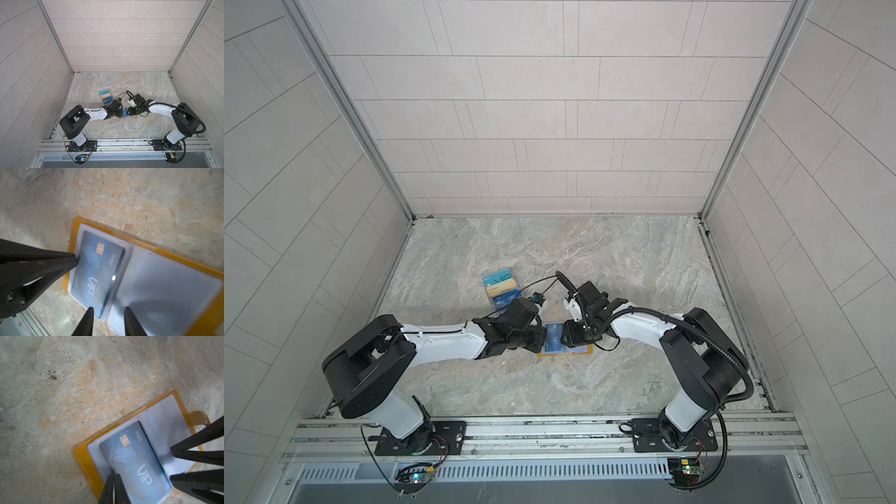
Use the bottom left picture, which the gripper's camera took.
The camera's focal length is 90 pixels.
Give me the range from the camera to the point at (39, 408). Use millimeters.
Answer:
96 mm
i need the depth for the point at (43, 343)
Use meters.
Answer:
0.106 m
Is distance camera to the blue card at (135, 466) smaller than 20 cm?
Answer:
yes
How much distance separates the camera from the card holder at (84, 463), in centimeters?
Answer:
9.6 cm
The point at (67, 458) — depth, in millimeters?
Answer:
96 mm
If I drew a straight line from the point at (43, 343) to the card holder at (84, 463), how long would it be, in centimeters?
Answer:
12.8 cm
